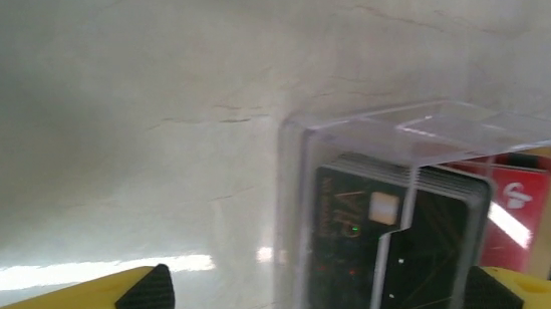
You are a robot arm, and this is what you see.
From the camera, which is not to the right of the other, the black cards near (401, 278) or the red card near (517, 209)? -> the black cards
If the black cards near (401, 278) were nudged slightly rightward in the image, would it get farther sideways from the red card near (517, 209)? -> no
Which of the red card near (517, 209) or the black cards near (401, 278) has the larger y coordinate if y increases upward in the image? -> the red card
